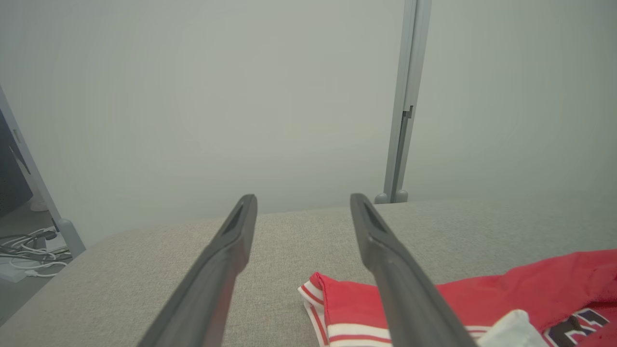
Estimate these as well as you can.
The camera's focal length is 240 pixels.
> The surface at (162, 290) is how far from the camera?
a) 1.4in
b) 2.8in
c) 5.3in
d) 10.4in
d
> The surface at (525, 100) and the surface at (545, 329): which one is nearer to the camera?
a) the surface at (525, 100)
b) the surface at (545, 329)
b
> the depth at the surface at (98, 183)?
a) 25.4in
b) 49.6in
a
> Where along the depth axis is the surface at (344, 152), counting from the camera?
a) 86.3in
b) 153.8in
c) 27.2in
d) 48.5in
c
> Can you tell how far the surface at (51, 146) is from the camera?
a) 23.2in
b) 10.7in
a
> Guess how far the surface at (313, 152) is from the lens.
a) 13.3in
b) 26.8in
b
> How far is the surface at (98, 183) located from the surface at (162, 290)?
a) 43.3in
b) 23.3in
b
